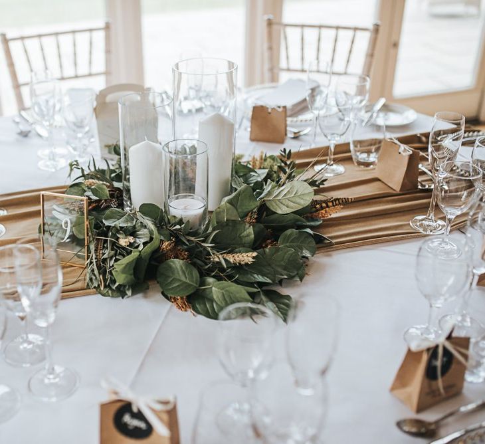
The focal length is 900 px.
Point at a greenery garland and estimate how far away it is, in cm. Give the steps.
Pixel: (215, 252)
Endpoints: (90, 244), (327, 238)
Apparent size = sqrt((327 - 90)**2 + (244 - 238)**2) = 237 px
Actual size ~ 38.0 cm
Distance from the camera = focal length * actual size / apparent size = 900 * 38.0 / 237 = 144.3 cm
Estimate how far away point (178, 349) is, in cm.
129.9
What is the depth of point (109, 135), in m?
1.81
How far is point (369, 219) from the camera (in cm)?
164.4
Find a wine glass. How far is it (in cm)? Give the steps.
Pixel: (44, 310)
Endpoints: (33, 237), (54, 401)
Apparent size = sqrt((54 - 33)**2 + (401 - 237)**2) = 165 px
Actual size ~ 22.3 cm
Distance from the camera = focal length * actual size / apparent size = 900 * 22.3 / 165 = 121.6 cm
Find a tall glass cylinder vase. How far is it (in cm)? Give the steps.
Pixel: (208, 116)
Endpoints: (198, 59), (220, 203)
Apparent size = sqrt((220 - 198)**2 + (203 - 59)**2) = 146 px
Actual size ~ 25.5 cm
Distance from the camera = focal length * actual size / apparent size = 900 * 25.5 / 146 = 157.2 cm
